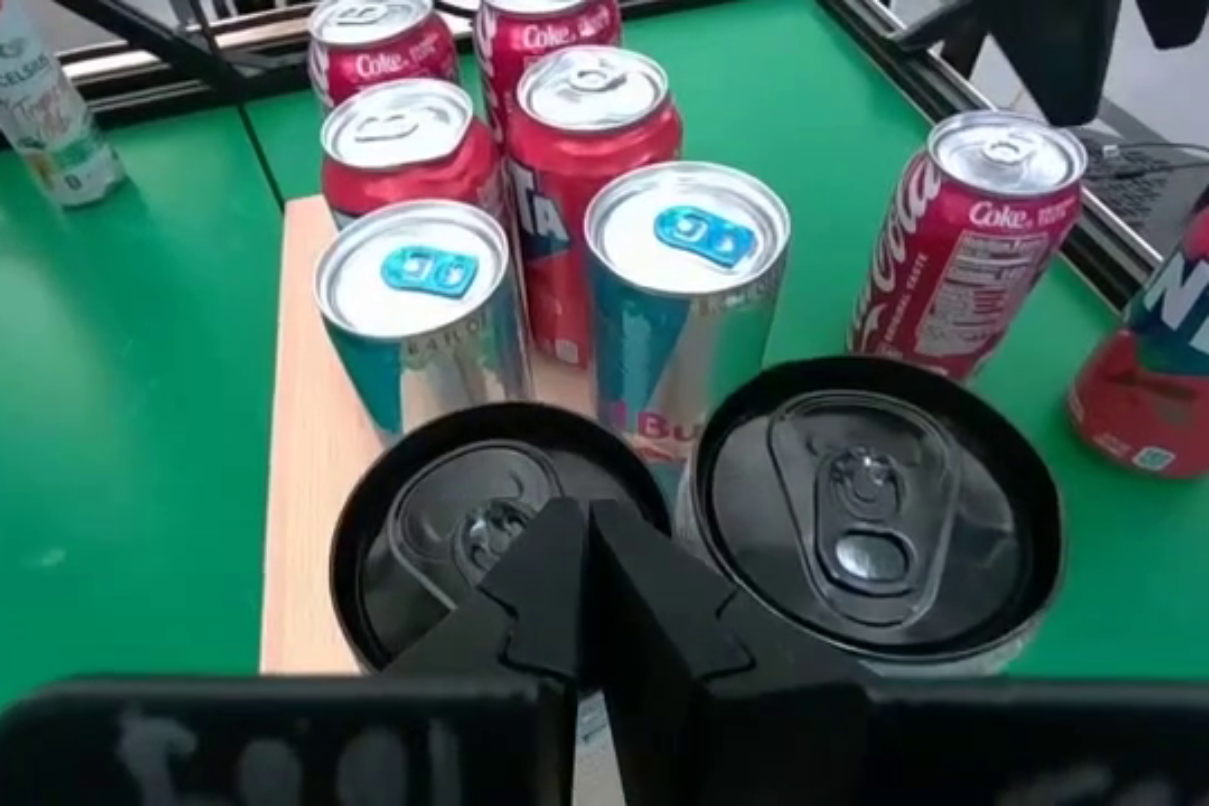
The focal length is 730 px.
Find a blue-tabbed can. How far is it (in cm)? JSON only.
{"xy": [690, 222], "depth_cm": 18.8}
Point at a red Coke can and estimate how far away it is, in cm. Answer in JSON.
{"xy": [381, 41], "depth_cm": 29.4}
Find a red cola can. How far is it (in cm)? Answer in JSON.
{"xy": [983, 211], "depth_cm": 27.0}
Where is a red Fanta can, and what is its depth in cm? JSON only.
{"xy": [1147, 390], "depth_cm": 29.2}
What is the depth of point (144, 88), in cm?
62.7
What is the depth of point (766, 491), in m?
0.116
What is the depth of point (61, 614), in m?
0.338
